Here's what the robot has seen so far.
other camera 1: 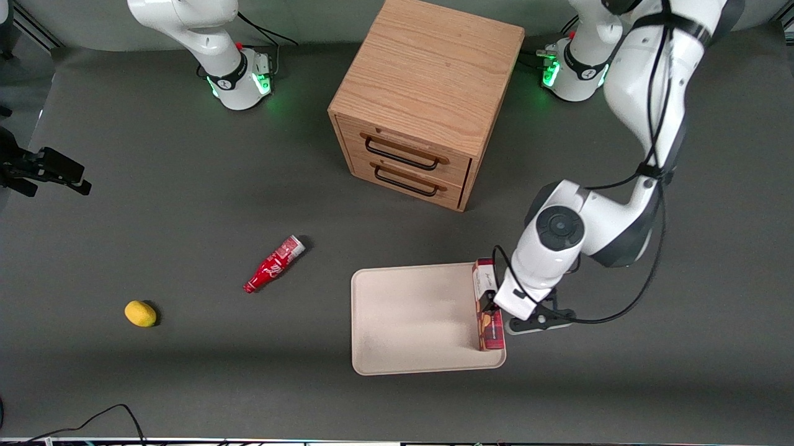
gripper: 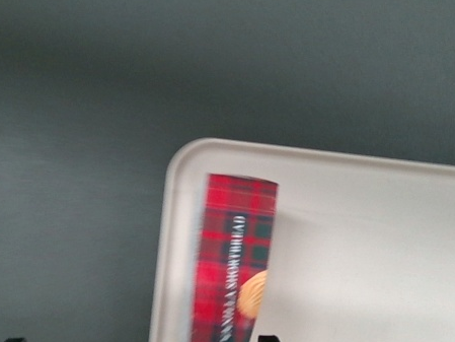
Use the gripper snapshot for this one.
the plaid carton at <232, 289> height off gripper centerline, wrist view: Up 0.4 centimeters
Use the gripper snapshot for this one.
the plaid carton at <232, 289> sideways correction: Right 4.6 centimeters
